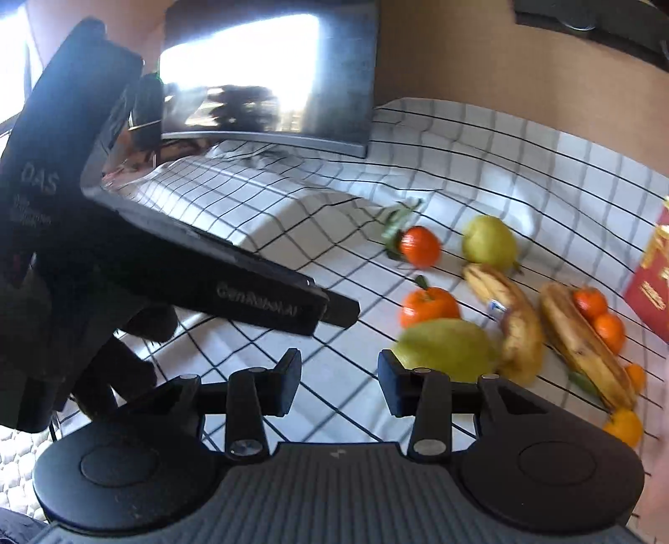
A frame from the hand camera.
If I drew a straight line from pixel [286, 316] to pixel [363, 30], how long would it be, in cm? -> 35.9cm
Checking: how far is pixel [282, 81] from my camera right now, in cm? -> 40.3cm
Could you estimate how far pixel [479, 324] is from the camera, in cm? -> 25.6cm
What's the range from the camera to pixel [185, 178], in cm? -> 51.1cm
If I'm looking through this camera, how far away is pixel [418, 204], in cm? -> 36.8cm
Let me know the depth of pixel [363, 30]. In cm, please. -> 28.2cm
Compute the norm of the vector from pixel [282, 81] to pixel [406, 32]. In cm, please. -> 21.0cm
